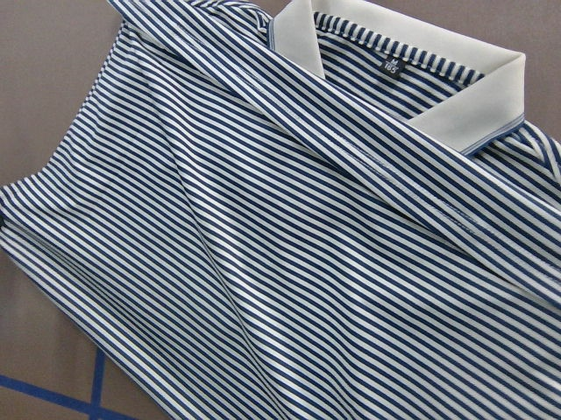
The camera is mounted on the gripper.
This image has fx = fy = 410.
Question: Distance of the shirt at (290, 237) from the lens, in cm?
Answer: Around 31 centimeters.

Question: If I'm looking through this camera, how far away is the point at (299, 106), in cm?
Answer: Around 30 centimeters.

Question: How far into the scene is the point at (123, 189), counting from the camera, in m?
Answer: Around 0.36 meters.

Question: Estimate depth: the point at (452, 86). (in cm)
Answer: Around 28 centimeters.

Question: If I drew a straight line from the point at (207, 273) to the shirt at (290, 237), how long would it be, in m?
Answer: Around 0.08 meters.

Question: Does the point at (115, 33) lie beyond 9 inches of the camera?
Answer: Yep.

